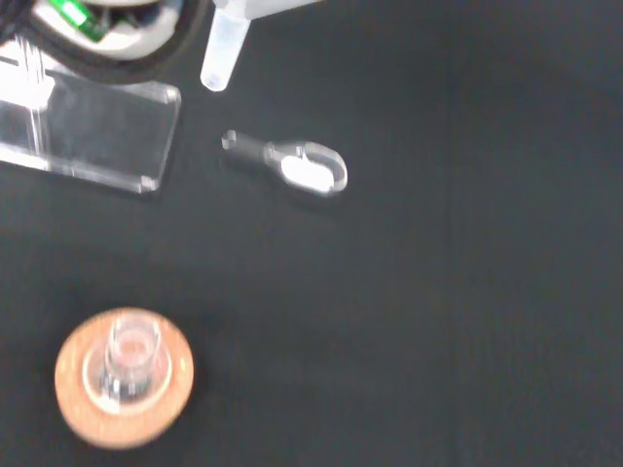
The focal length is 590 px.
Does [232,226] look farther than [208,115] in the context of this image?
No

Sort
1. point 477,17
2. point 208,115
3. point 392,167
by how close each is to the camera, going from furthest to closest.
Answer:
point 477,17, point 392,167, point 208,115

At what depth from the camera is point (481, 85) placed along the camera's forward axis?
2.059 ft

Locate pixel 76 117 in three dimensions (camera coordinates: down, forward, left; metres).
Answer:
(-0.089, 0.455, 0.180)

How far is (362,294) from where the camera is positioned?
468 mm

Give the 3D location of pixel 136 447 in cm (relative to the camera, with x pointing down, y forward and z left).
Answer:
(13.1, 36.8, 10.9)

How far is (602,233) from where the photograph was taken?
0.589 metres

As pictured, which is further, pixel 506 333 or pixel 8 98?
pixel 506 333

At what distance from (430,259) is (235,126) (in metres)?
0.200

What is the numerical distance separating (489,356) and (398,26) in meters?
0.352

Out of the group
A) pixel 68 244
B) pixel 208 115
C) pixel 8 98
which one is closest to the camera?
pixel 68 244

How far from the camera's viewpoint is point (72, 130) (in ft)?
1.470

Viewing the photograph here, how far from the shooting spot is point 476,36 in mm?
661

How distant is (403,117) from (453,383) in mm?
254

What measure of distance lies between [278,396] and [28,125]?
0.877 ft

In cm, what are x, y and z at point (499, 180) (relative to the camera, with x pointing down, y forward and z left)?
(-5.2, 57.4, -17.8)

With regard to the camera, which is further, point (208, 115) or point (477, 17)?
point (477, 17)

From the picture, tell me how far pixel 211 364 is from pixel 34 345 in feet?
0.363

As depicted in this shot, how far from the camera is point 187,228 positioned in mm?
444

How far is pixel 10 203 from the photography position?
1.342 ft

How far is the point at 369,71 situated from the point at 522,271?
9.39 inches

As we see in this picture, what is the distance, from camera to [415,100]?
0.585m

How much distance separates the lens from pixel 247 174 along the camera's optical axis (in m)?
0.483
